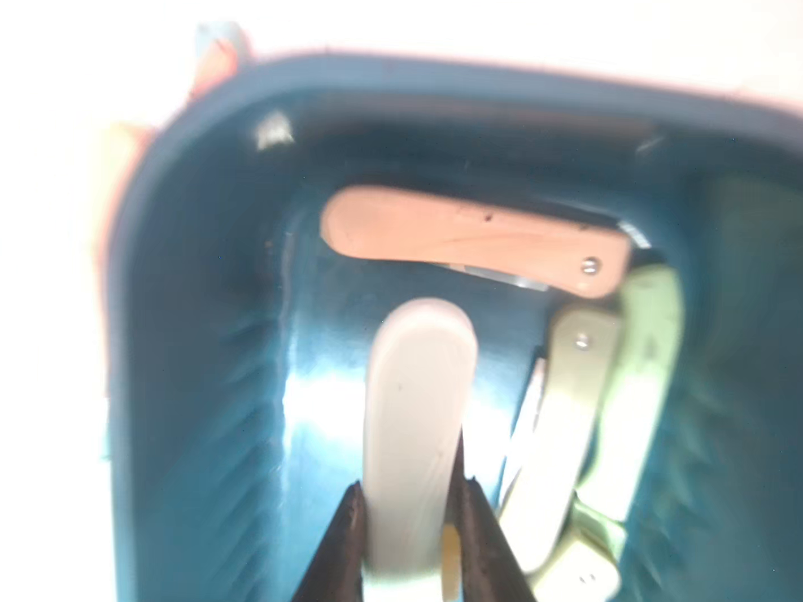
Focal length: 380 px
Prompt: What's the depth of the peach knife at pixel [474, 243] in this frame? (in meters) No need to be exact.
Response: 0.13 m.

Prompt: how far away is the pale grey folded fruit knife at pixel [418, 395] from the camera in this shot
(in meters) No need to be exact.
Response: 0.08 m.

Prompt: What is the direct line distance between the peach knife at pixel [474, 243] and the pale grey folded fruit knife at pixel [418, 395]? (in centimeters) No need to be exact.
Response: 6 cm.

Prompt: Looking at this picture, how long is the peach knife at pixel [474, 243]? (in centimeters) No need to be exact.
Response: 10 cm.

